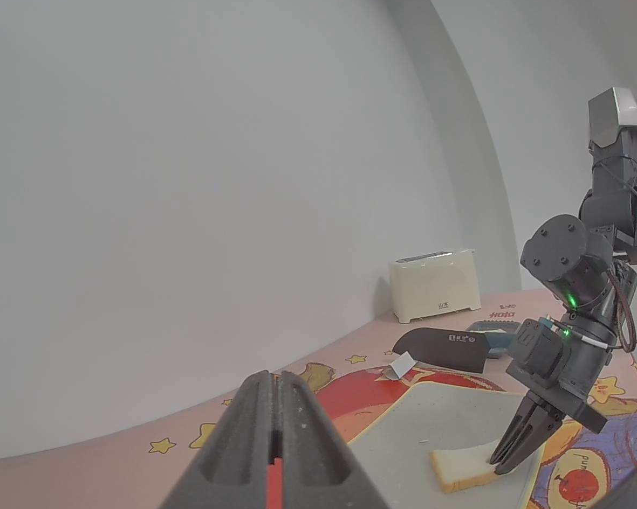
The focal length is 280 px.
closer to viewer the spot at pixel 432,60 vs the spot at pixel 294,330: the spot at pixel 294,330
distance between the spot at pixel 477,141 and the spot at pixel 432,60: 57cm
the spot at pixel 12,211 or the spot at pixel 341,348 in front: the spot at pixel 12,211
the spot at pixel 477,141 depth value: 142cm
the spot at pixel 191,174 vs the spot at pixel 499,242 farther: the spot at pixel 499,242
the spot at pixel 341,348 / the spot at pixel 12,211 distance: 68cm
